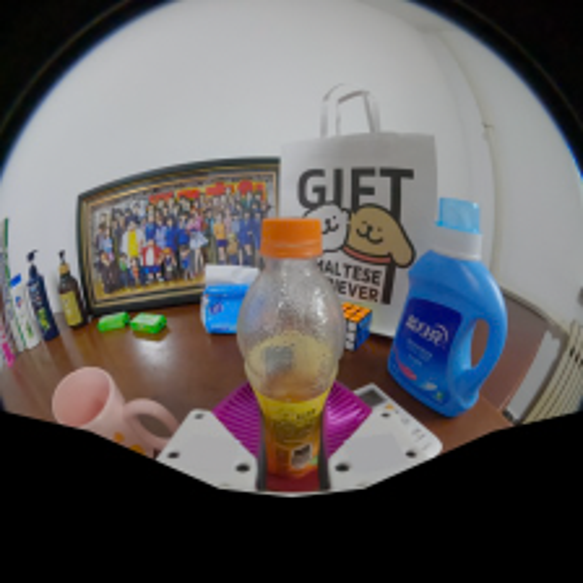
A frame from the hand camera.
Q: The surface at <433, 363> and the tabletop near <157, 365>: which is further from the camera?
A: The tabletop near <157, 365>.
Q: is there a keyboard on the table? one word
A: No
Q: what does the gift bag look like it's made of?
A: It looks like it's made of paper.
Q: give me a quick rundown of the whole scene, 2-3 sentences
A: A gripper is at a drink bottle on a brown table, with a mug, a detergent jug, a puzzle cube and small green packs around it. Behind them are a framed group photo and a paper gift bag with cartoon dogs on it. Several other bottles stand at the left edge, and the wall is plain white.
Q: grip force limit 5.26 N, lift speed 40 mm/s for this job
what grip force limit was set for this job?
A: 5.26 N
